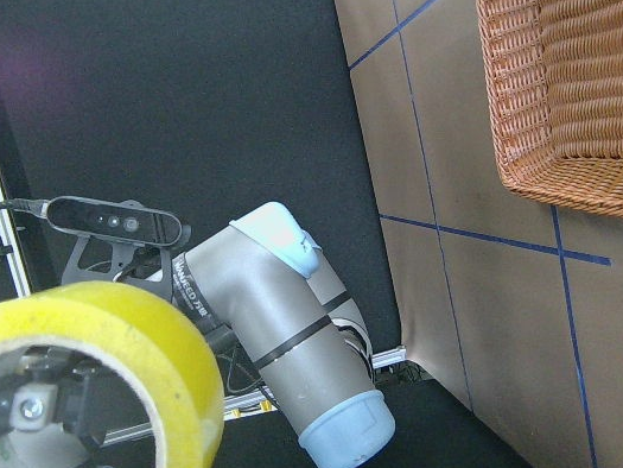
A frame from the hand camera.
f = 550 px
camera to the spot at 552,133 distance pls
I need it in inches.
25 in
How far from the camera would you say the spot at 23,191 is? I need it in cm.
138 cm
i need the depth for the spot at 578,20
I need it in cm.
56 cm
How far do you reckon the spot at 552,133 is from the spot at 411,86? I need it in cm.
45 cm
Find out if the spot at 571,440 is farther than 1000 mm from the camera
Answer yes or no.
No
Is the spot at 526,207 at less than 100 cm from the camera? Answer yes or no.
Yes
